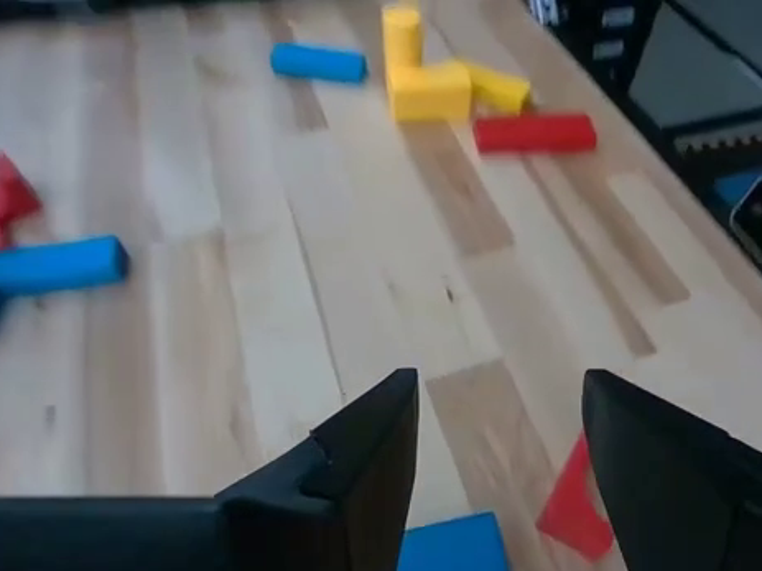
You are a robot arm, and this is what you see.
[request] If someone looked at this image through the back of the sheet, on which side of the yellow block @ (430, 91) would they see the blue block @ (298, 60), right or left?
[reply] Right.
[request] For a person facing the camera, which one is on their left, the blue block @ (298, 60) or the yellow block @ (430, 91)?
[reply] The yellow block.
